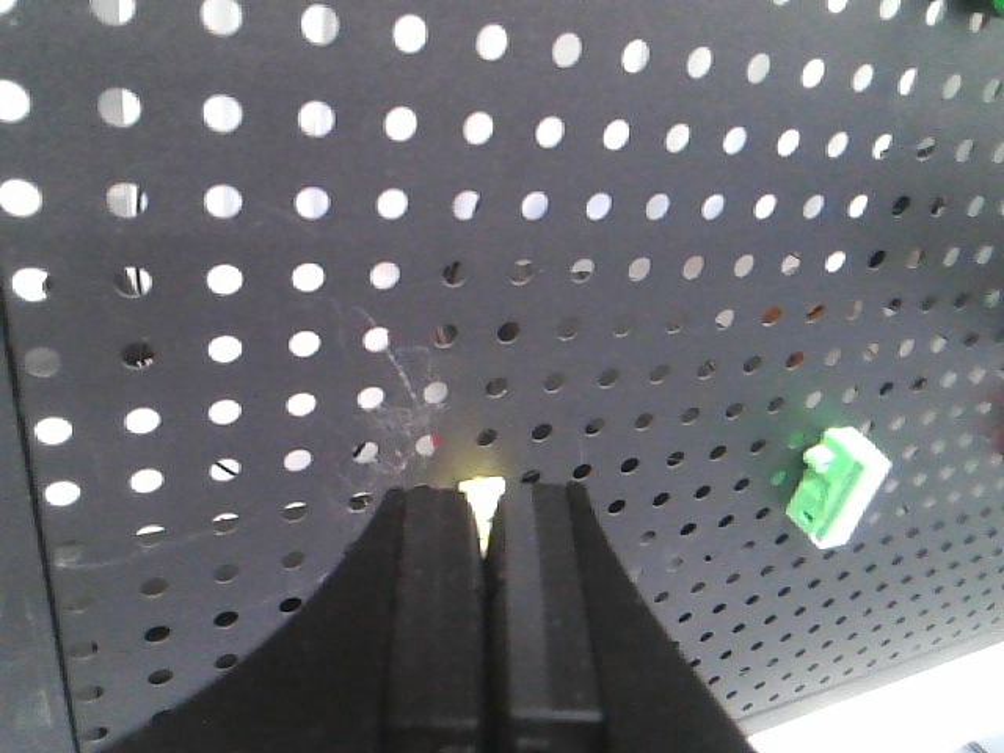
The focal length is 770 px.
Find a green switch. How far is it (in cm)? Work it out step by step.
Pixel: (844, 474)
Edges: (806, 530), (862, 434)
Span in the image = √((862 − 806)² + (530 − 434)²) = 111 px
True span ≈ 3.8 cm
Distance = focal length × true span / span in the image = 770 × 3.8 / 111 = 26.4 cm
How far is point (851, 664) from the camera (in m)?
0.372
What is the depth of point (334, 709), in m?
0.063
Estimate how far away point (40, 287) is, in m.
0.141
